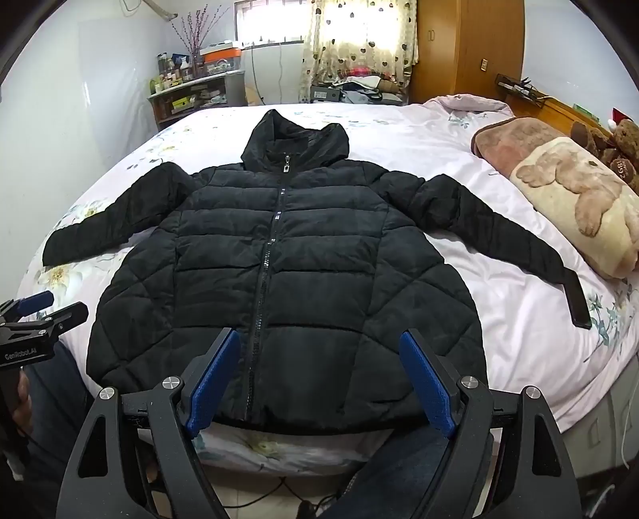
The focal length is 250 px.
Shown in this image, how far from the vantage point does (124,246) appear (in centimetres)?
38.1

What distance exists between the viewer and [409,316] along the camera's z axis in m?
0.244

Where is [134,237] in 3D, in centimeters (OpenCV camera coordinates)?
(-37.0, -6.2, 39.5)

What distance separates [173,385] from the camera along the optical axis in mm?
68

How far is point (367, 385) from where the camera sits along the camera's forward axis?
0.202 m

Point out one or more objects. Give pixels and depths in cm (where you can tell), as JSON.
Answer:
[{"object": "bear-print blanket roll", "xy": [579, 200]}, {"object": "black quilted hooded jacket", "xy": [280, 280], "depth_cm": 29.4}, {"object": "bed sheet", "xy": [499, 319], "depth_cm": 27.3}]

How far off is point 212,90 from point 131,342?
2.000 meters

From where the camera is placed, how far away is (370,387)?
0.199 m

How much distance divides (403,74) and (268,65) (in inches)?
44.23

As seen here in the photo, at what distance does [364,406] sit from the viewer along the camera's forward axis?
0.188m

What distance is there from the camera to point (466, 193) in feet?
1.345

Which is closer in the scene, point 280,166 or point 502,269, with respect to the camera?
point 502,269

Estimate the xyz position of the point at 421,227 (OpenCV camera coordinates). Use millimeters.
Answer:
(183, -72, 401)

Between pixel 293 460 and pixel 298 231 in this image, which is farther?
pixel 298 231

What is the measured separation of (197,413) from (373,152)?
0.697 metres

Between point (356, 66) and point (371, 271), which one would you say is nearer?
point (371, 271)

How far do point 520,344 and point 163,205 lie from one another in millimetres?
646

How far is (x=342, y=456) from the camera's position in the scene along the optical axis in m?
0.221
